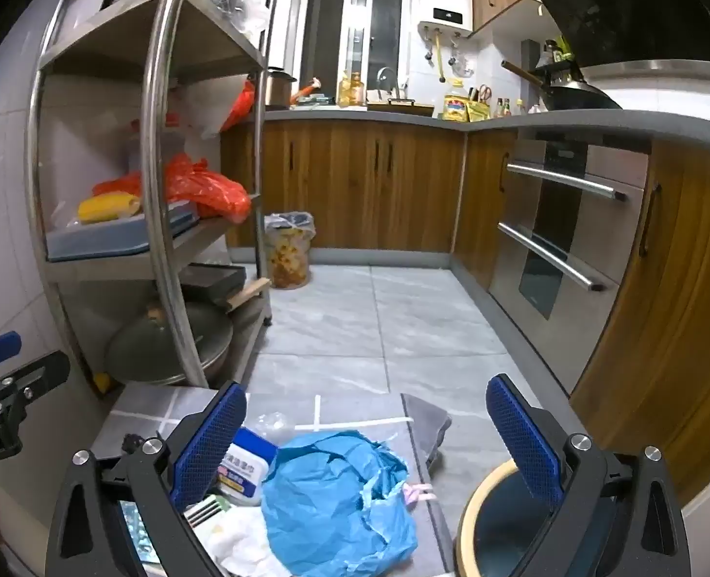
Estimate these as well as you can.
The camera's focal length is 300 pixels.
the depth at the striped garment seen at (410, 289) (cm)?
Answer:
I don't see a striped garment.
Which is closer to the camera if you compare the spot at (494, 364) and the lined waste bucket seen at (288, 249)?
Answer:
The spot at (494, 364).
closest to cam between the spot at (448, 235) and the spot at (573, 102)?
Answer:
The spot at (573, 102).
